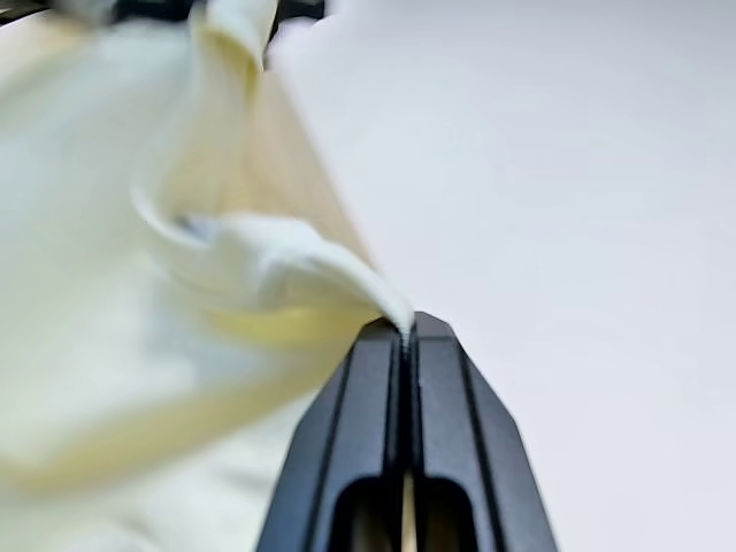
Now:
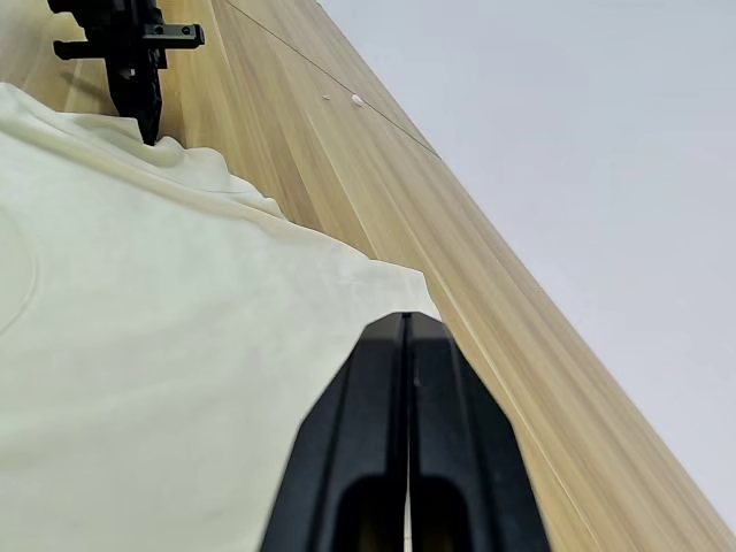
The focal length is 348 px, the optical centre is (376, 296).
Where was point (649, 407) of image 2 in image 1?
out of view
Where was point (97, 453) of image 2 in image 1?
out of view
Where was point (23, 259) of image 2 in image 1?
out of view
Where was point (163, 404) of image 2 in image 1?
out of view
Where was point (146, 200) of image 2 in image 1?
out of view
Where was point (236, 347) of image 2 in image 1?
out of view
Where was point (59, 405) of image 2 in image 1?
out of view
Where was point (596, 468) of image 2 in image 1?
out of view
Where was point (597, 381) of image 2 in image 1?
out of view
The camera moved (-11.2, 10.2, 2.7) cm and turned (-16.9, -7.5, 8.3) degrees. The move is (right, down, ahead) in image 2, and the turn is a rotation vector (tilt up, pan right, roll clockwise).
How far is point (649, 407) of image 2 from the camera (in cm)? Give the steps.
Same point in image 1: out of view, so can't triangulate
Depth ≈ 55.5 cm
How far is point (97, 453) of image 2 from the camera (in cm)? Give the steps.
Same point in image 1: out of view, so can't triangulate
Depth ≈ 16.2 cm
